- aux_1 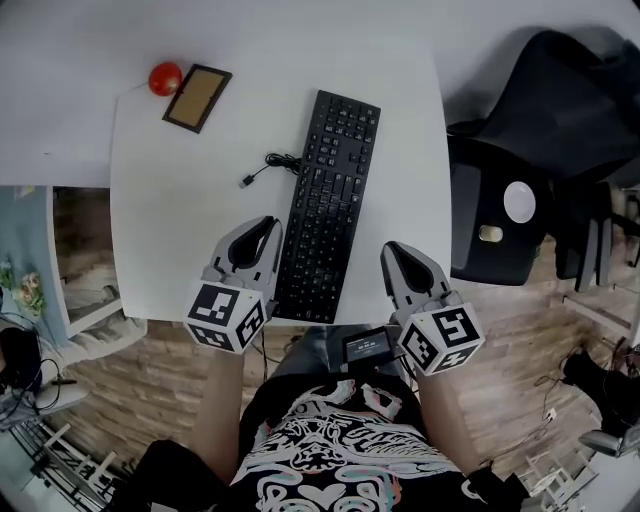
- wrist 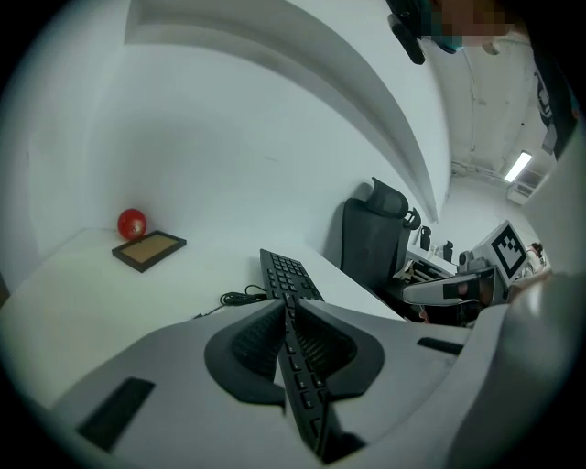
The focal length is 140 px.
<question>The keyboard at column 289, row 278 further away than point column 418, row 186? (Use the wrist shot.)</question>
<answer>No.</answer>
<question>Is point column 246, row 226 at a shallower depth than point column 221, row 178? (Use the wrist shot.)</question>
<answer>No.</answer>
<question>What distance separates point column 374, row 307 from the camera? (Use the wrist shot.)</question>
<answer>29.2cm.</answer>
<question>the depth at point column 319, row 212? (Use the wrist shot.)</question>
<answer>59.1cm.</answer>
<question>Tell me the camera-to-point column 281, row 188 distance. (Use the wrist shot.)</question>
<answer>46.5cm.</answer>
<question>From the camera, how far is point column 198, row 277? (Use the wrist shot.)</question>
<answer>24.9cm.</answer>
